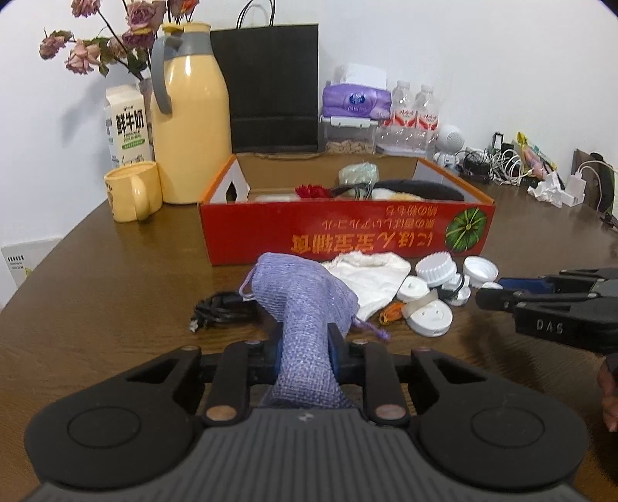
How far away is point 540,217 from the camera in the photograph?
0.466 m

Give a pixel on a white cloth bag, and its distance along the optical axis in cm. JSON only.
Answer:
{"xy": [370, 278], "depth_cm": 26.6}

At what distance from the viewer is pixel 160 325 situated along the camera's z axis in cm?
22.1

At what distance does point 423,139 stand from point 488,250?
426mm

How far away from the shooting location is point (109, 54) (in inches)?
14.15

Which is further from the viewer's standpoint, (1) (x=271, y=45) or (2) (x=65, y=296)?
(1) (x=271, y=45)

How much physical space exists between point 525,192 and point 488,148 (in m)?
0.195

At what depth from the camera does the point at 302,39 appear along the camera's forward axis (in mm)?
447

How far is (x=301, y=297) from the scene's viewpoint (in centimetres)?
14.9

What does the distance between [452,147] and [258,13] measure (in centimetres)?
59.1

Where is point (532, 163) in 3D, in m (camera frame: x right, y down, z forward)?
(0.693, -0.294, 0.653)

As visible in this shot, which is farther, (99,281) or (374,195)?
(374,195)

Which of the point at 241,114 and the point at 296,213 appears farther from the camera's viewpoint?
the point at 241,114

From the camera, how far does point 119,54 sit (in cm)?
38.5

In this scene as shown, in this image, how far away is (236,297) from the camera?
0.231 m

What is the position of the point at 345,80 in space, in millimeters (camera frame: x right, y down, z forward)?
(81, -383, 536)

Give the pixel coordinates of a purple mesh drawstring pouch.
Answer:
(301, 293)

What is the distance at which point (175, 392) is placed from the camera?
0.066 metres

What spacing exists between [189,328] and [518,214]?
603mm

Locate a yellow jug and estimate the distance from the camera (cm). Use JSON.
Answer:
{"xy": [189, 128], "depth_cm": 39.2}

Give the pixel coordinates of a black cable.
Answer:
(224,309)

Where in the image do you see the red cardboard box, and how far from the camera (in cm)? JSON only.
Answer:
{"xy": [347, 232], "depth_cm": 28.7}
